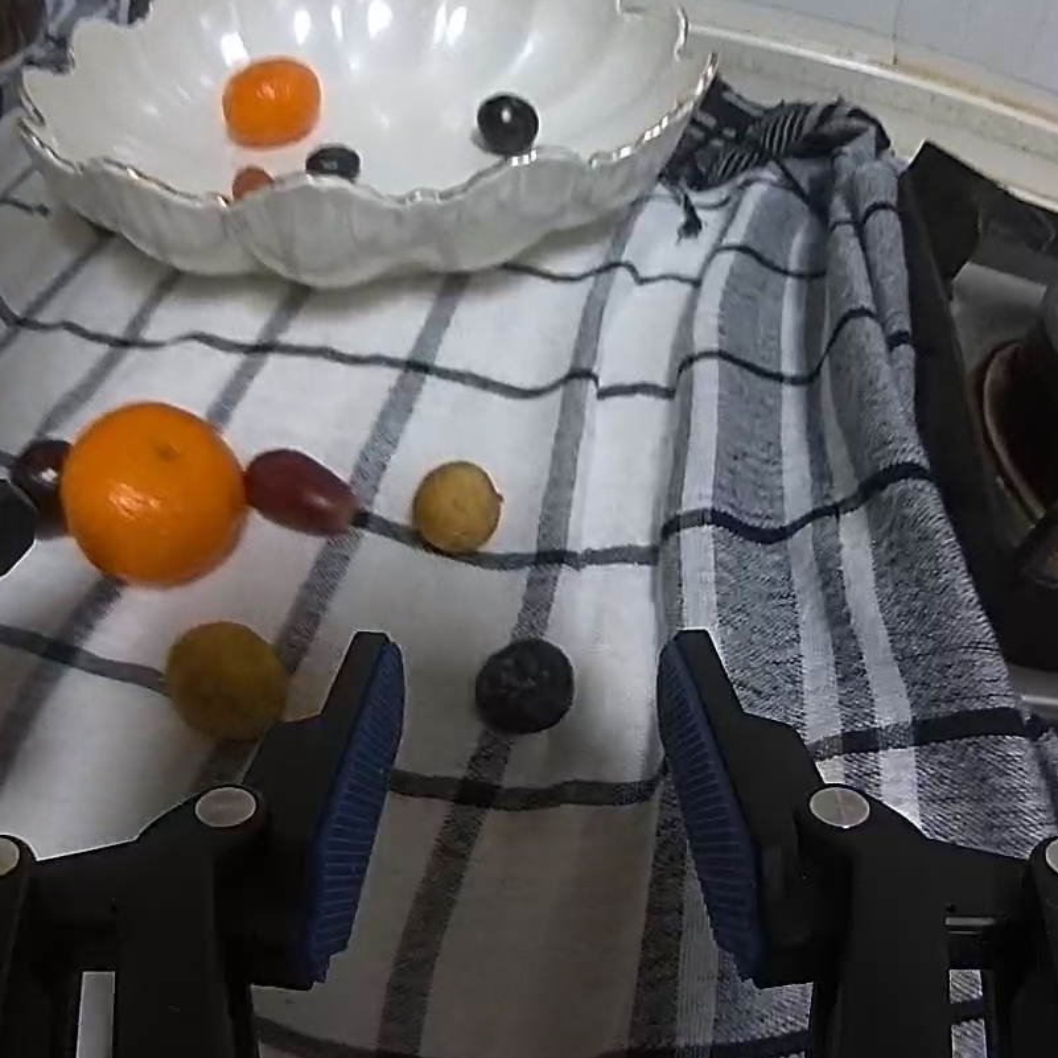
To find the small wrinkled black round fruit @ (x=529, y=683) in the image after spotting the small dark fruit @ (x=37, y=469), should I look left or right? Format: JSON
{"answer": "right"}
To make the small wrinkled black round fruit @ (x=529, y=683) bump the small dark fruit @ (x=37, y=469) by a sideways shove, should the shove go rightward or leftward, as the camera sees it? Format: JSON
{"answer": "leftward"}
